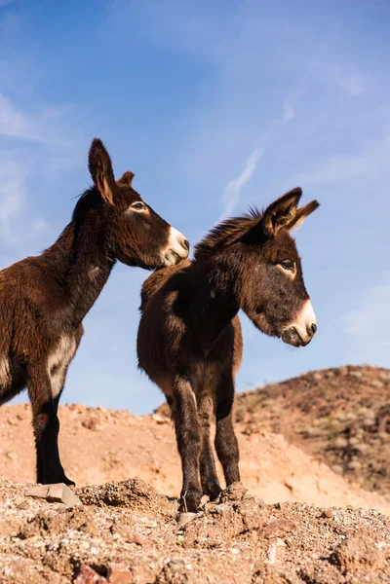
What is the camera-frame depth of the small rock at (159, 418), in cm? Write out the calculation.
Edges: (151, 415), (168, 423)
Actual span across the line of sight ≈ 39.5 cm
Span in pixels = √((168 - 151)² + (423 - 415)²) = 19 px
Focal length ≈ 780 px
Distance from the camera = focal length · actual span / span in pixels = 780 · 39.5 / 19 = 1621.6 cm
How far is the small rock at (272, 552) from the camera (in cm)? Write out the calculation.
Edges: (272, 543), (271, 563)
Actual span across the line of sight ≈ 14.5 cm
Span in pixels = √((272 - 271)² + (563 - 543)²) = 20 px
Distance from the camera = focal length · actual span / span in pixels = 780 · 14.5 / 20 = 565.5 cm
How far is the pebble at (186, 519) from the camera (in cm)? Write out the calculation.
Edges: (178, 524), (195, 513)
Actual span across the line of sight ≈ 16.4 cm
Span in pixels = √((195 - 178)² + (524 - 513)²) = 20 px
Distance from the camera = focal length · actual span / span in pixels = 780 · 16.4 / 20 = 639.6 cm
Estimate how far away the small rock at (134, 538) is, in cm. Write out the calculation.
Edges: (126, 537), (144, 541)
Actual span across the line of sight ≈ 12.5 cm
Span in pixels = √((144 - 126)² + (541 - 537)²) = 18 px
Distance from the camera = focal length · actual span / span in pixels = 780 · 12.5 / 18 = 541.7 cm
